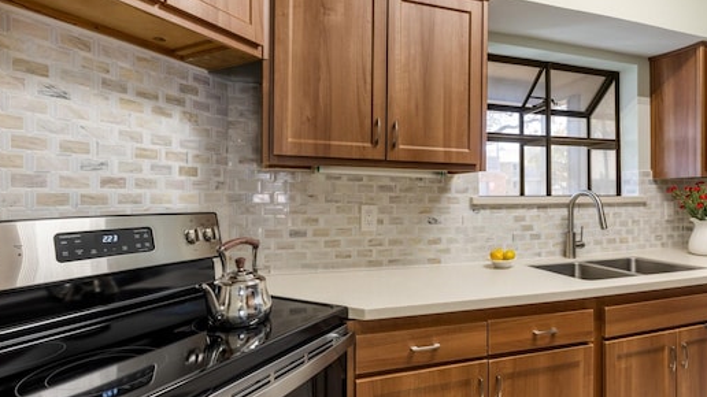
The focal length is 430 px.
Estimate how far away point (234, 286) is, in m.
1.146
